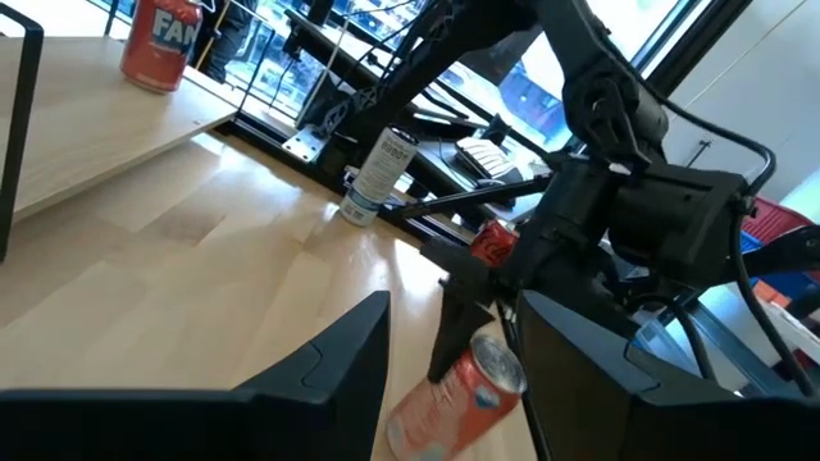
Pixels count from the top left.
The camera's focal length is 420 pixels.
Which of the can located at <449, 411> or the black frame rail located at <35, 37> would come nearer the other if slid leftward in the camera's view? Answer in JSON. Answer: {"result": "the can"}
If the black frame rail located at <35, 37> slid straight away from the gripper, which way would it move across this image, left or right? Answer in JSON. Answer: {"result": "left"}
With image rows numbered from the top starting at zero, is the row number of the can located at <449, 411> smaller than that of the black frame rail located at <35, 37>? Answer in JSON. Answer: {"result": "no"}
